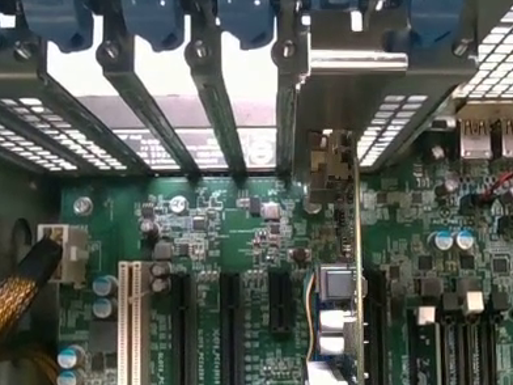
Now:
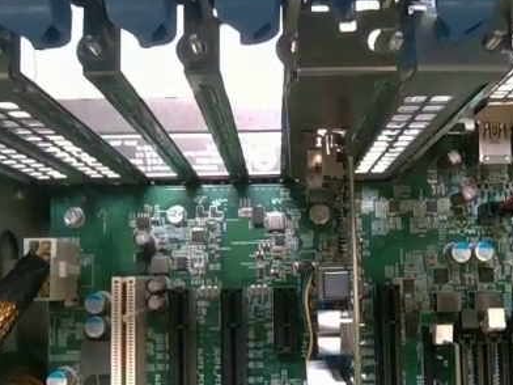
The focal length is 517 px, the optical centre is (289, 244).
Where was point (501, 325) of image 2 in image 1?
[480, 307]
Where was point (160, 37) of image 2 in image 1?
[170, 43]
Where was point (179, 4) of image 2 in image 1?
[187, 14]
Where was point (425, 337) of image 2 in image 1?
[410, 319]
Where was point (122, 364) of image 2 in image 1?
[128, 342]
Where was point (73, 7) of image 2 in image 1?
[95, 16]
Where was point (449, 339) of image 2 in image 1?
[431, 320]
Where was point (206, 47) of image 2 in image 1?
[209, 52]
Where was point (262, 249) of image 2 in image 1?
[258, 237]
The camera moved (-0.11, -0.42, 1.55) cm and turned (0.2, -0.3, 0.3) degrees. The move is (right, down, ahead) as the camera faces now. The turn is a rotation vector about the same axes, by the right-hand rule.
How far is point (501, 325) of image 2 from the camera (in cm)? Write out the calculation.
In image 1: (480, 307)
Lens distortion: small
Corrected for the turn = (480, 307) rotated by (-0.2, 0.3, -0.3) degrees = (483, 308)
Shift in x = 483 − 501 = -18 px
Pixels from centre = 483 − 289 = 194 px
Depth = (focal length × move right − pixels from centre × move ahead) ÷ shift = (517 × (-0.11) − 194 × 1.55) ÷ (-18) = (-56.87 − 300.7) ÷ (-18) = -357.57 ÷ (-18) = 19.9 cm
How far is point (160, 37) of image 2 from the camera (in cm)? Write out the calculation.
In image 1: (170, 43)
Lens distortion: small
Corrected for the turn = (170, 43) rotated by (-0.2, 0.3, -0.3) degrees = (172, 46)
Shift in x = 172 − 160 = 12 px
Pixels from centre = 172 − 289 = -117 px
Depth = (focal length × move right − pixels from centre × move ahead) ÷ shift = (517 × (-0.11) − (-117) × 1.55) ÷ 12 = (-56.87 − (-181.35)) ÷ 12 = 124.48 ÷ 12 = 10.4 cm
